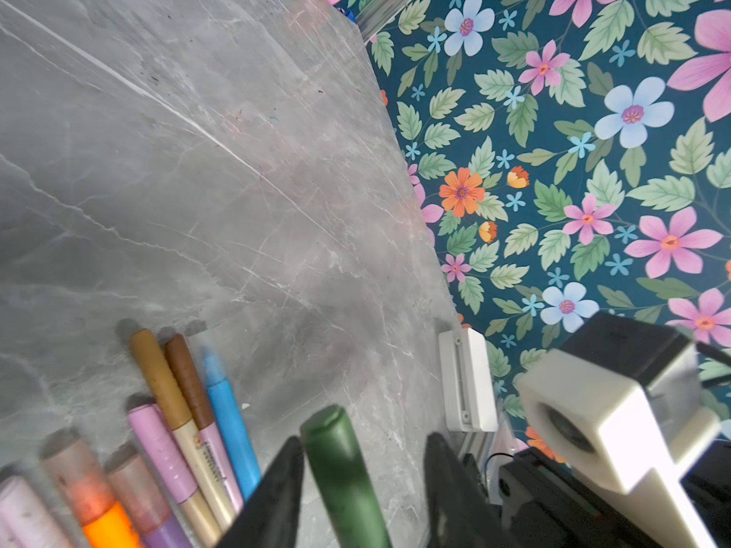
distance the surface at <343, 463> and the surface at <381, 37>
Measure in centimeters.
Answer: roughly 74.9 centimeters
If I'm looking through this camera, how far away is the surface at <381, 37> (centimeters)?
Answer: I'd say 63.6 centimeters.
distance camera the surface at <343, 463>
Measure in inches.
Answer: Maybe 3.3 inches.
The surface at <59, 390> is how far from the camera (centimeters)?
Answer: It's about 15.9 centimeters away.
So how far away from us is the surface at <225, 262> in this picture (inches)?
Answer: Maybe 9.8 inches.
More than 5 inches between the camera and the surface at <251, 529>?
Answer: nope
